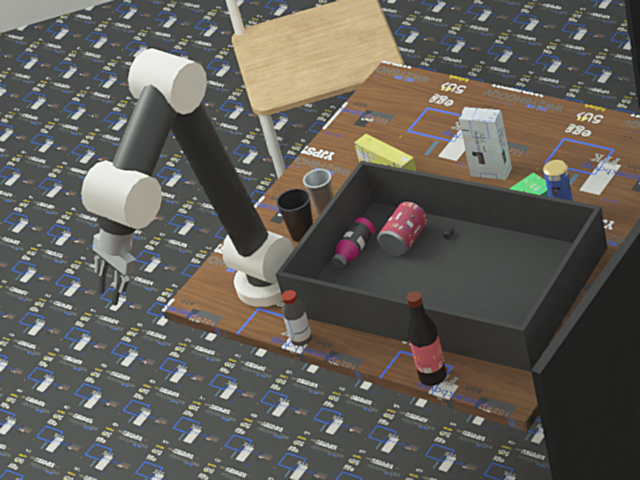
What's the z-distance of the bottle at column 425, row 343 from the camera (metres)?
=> Maybe 4.27 m.
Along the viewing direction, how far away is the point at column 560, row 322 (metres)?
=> I'd estimate 4.41 m.
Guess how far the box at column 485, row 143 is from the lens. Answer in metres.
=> About 4.75 m from the camera.
